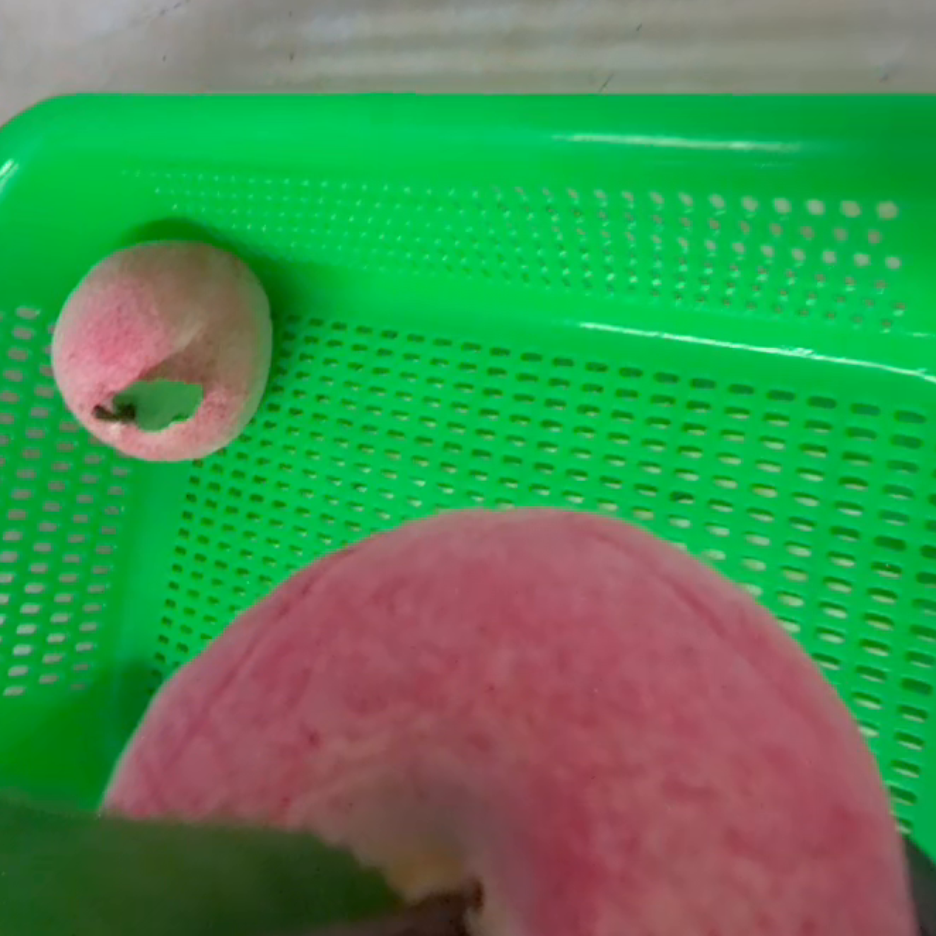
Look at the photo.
With the wrist camera held in place, toward which side should the peach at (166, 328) be moved to centre it horizontally in the image?
A: right B: left
A
If the green basket at (863, 340) marks the destination, how far should the peach at (166, 328) travel left/right, up/down and forward/back as the camera sees it?
A: left by 214 mm, down by 5 mm and back by 49 mm B: right by 214 mm, down by 5 mm and back by 49 mm
B
Check this for me: is the peach narrower than 38 mm?
A: No B: Yes
A
